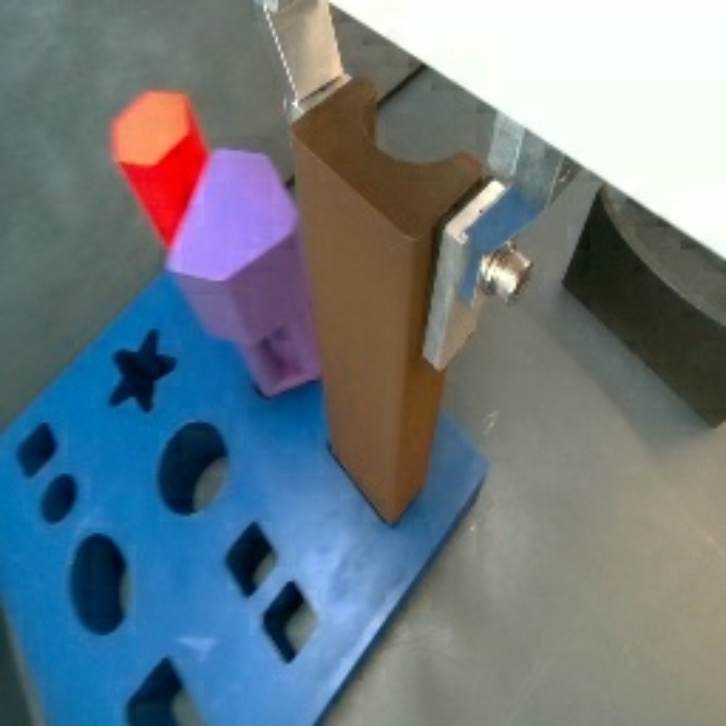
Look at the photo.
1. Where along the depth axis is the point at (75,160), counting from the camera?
32.4 cm.
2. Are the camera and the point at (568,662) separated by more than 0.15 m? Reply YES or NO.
YES
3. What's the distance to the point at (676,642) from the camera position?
The depth is 24.5 cm.
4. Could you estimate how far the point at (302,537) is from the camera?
Depth: 23.9 cm.
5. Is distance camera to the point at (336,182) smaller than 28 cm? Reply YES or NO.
YES
